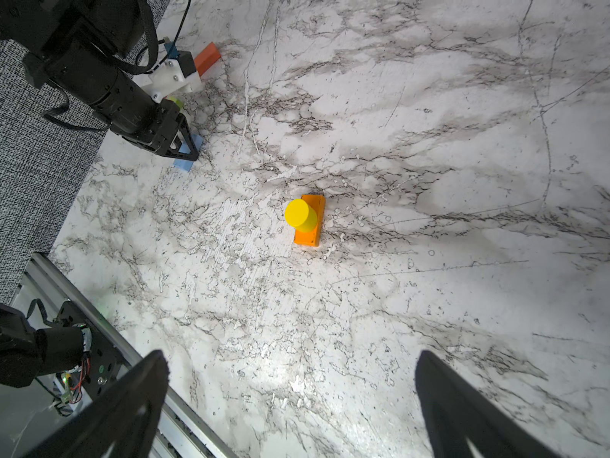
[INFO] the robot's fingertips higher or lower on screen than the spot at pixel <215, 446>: higher
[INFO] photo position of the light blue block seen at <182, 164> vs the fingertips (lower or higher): higher
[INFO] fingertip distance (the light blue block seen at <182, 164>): 41 cm
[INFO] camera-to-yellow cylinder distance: 28 cm
